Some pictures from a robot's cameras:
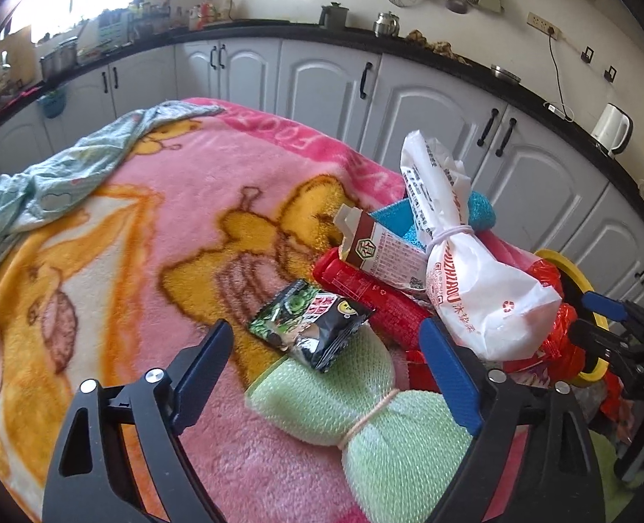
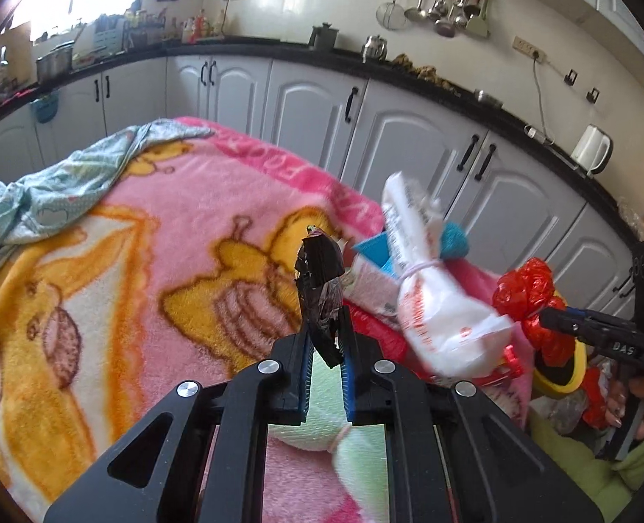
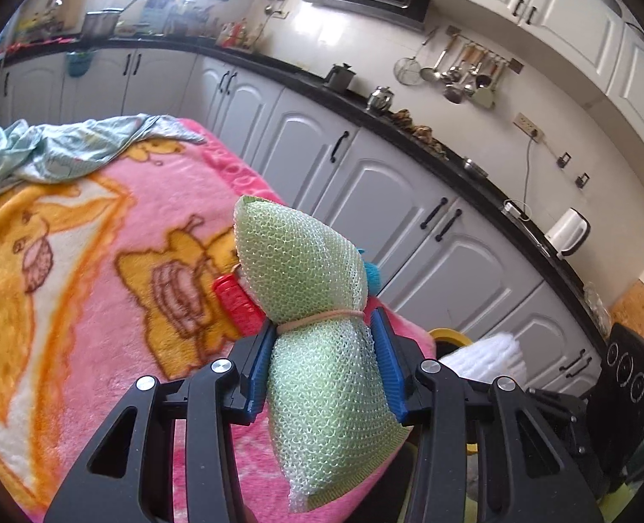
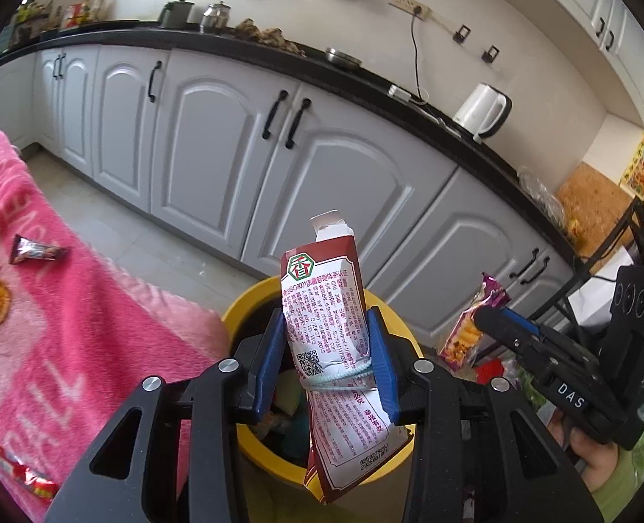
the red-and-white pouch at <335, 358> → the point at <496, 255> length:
0.703 m.
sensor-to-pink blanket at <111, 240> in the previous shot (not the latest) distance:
0.232 m.
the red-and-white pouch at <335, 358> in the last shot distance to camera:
0.100 m.
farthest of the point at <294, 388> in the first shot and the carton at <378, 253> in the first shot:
The carton at <378, 253> in the first shot.
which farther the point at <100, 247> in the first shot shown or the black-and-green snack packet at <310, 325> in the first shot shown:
The point at <100, 247> in the first shot shown.
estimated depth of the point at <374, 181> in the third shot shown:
0.828 m.
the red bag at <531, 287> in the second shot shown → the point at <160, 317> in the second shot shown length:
0.318 m.
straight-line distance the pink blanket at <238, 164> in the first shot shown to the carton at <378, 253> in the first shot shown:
0.210 m.
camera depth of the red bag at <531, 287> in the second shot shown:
0.178 m.
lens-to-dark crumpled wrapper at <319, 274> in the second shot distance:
0.096 m.
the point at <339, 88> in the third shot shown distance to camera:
1.191 m.
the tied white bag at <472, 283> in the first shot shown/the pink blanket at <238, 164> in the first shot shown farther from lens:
The pink blanket.
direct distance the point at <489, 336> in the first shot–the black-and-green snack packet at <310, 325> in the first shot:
0.092 m.
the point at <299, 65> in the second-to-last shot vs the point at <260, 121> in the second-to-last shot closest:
The point at <260, 121> in the second-to-last shot.
